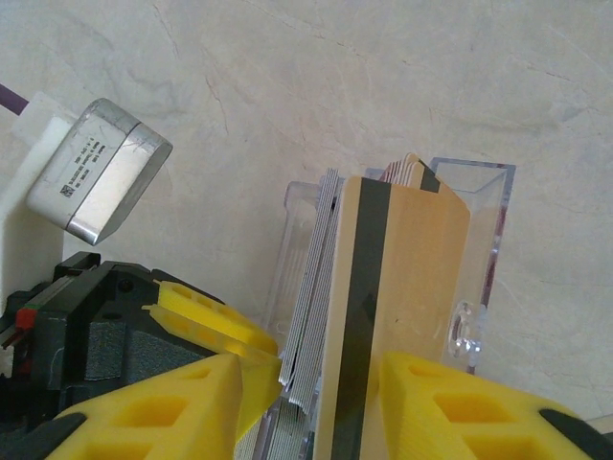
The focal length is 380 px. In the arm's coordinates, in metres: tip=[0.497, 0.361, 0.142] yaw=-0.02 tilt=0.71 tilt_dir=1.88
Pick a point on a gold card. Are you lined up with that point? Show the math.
Gold card: pixel (397, 317)
Going straight down, the gripper lands at: (307, 373)
Gap right in the picture ≈ 0.022 m
Gap up in the picture ≈ 0.013 m
Picture right, in the arm's axes = (cos(yaw), sin(yaw)) = (cos(-0.02), sin(-0.02)) = (1.000, -0.020)
Picture up, in the arm's axes = (-sin(yaw), cos(yaw)) = (0.020, 1.000)
Move = gap right * picture right + gap up * picture up = 0.022 * (1.000, -0.020) + 0.013 * (0.020, 1.000) = (0.022, 0.013) m
New position = tip + move = (0.497, 0.361) + (0.022, 0.013) = (0.519, 0.374) m
Length of the move = sqrt(0.022^2 + 0.013^2) = 0.026 m
Lined up (within 0.02 m)? 0.026 >= 0.02, so no
